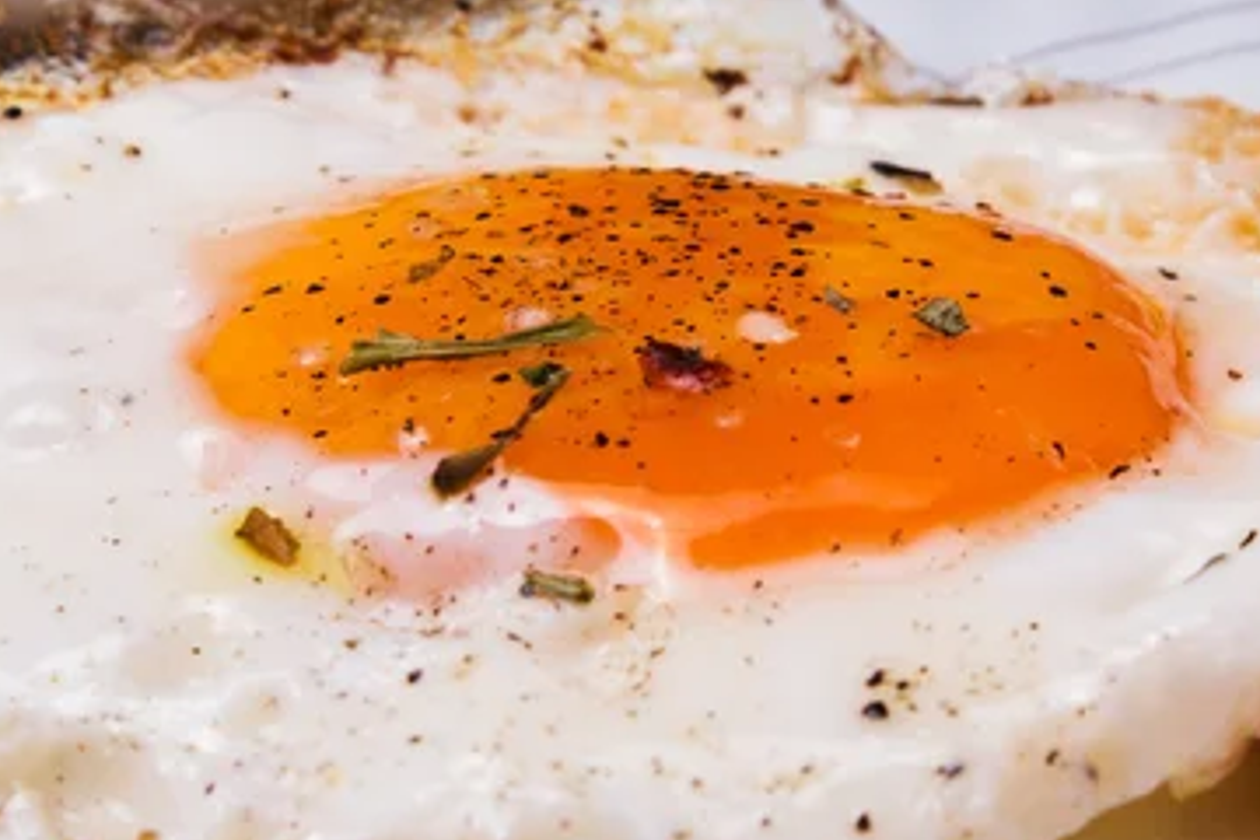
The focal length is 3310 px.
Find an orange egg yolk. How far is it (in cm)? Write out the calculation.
Pixel: (705, 351)
Endpoints: (215, 316), (1181, 400)
Apparent size = √((1181 − 215)² + (400 − 316)²) = 970 px
Real size ≈ 4.1 cm
Distance = focal length × real size ÷ apparent size = 3310 × 4.1 ÷ 970 = 14.0 cm
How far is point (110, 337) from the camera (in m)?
0.14
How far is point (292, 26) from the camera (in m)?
0.17
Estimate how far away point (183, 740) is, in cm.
12.9
